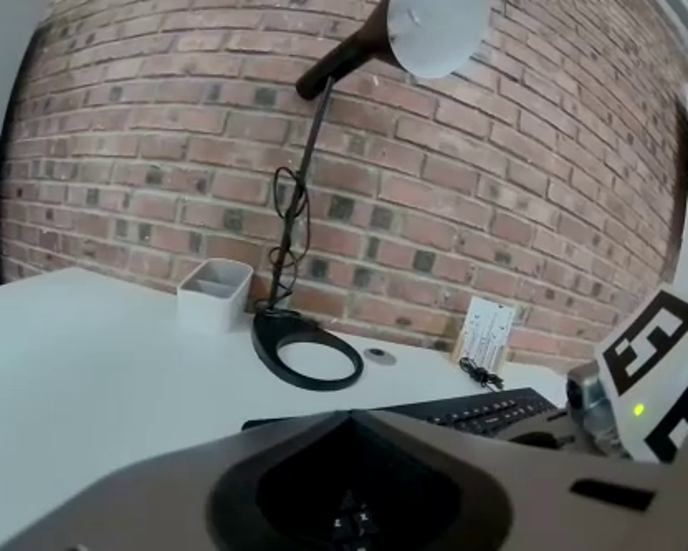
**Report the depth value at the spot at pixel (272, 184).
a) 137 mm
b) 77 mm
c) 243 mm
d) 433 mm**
d

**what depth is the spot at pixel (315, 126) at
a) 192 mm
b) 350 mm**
b

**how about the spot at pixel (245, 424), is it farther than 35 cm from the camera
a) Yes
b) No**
b

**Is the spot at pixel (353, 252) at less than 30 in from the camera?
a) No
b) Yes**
b

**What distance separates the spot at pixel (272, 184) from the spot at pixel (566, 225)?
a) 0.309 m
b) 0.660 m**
b

